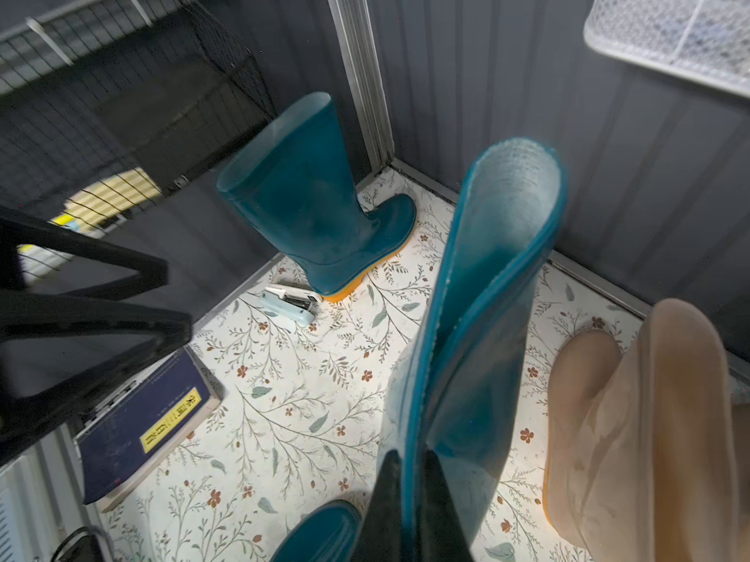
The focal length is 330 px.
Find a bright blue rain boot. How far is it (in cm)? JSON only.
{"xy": [285, 180], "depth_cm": 37.3}
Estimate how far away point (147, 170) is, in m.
0.33
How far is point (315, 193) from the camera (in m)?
0.41
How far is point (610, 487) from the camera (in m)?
0.22
